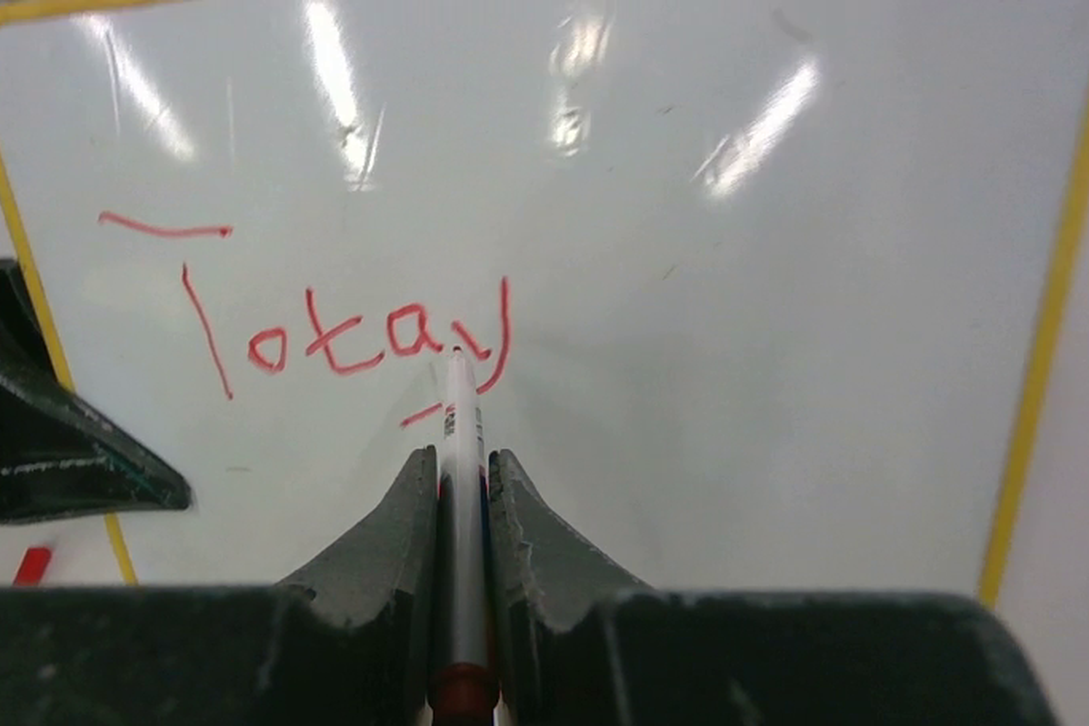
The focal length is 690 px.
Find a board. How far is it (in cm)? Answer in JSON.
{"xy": [698, 202], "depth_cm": 20.5}
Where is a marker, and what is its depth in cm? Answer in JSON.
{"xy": [464, 685], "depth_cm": 8.4}
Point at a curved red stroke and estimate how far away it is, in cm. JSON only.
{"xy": [107, 215], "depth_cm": 24.5}
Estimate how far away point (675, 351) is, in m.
0.223
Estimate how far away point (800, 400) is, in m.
0.221
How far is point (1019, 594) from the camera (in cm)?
30.7
